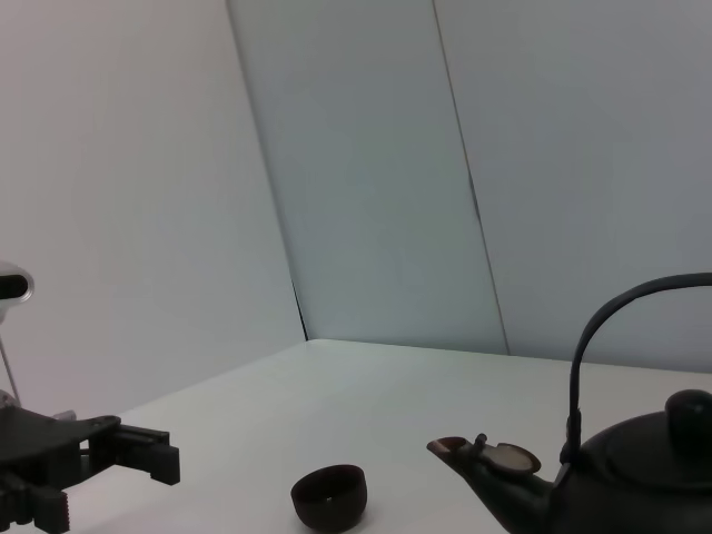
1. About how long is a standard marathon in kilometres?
About 42 kilometres
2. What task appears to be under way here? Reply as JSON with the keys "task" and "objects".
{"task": "probably pouring or serving tea", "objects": ["teapot", "cup"]}
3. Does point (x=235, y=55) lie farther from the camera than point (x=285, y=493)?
yes
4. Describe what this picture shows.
A black teapot and a small dark cup are on a white table in front of pale wall panels, with black mechanical parts at the left edge.
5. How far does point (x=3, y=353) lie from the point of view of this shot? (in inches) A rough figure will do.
31
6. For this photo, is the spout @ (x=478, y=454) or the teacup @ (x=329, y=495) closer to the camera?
spout
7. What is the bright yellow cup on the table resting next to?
The cup on the table is dark, nearly black, not bright yellow.
